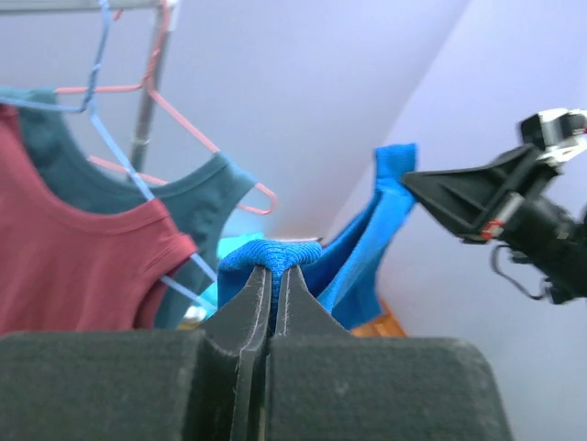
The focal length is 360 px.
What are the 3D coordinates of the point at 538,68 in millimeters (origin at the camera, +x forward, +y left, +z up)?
(707, -484, 311)

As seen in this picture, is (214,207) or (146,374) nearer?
(146,374)

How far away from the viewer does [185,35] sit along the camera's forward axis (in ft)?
1.958

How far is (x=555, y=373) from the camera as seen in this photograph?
0.692 m

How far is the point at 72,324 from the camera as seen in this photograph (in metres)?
0.457

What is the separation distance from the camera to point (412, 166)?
347mm

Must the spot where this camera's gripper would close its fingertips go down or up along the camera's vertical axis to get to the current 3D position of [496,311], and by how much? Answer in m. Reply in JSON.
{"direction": "down", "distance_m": 0.171}

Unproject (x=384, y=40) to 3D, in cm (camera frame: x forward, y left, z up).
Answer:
(78.9, -19.7, 40.7)

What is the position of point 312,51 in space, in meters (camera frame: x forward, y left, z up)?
(0.727, -0.033, 0.351)

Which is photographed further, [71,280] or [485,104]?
[485,104]

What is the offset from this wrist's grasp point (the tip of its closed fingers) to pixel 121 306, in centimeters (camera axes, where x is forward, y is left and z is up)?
(23.8, 18.3, -6.9)

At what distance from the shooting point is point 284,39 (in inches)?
26.83

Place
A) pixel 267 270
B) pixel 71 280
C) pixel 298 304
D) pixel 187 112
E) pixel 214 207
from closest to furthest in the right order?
1. pixel 298 304
2. pixel 267 270
3. pixel 71 280
4. pixel 214 207
5. pixel 187 112

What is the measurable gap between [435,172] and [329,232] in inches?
33.98

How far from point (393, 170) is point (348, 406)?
1.098 ft

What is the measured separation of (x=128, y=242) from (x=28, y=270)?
15.9 centimetres

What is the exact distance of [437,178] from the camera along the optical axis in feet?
1.123

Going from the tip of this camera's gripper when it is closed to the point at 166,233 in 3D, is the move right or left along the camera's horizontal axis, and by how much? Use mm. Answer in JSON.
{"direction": "left", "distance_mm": 120}

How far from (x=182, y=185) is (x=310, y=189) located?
574mm

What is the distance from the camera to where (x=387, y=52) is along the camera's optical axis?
0.815 meters

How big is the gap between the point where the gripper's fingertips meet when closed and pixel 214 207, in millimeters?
368

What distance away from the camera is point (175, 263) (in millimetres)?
350

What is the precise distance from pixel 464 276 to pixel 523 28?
53.9 centimetres

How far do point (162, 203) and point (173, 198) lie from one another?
18 mm

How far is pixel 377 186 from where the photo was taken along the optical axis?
0.338m

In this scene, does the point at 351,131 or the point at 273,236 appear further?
the point at 273,236

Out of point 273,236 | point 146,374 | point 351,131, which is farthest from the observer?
point 273,236
